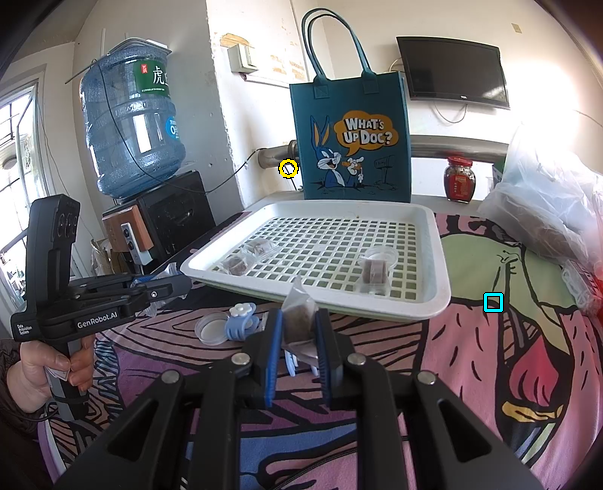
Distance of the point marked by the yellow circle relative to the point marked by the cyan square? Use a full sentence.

From the point marked by the cyan square to the point marked by the yellow circle it is 76.7 centimetres.

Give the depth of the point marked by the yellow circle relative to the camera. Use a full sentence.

Relative to the camera, the point marked by the yellow circle sits at a depth of 80.8 centimetres.

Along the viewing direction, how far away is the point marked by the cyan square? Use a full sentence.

From the viewpoint of this photo, the point marked by the cyan square is 17.7 centimetres away.

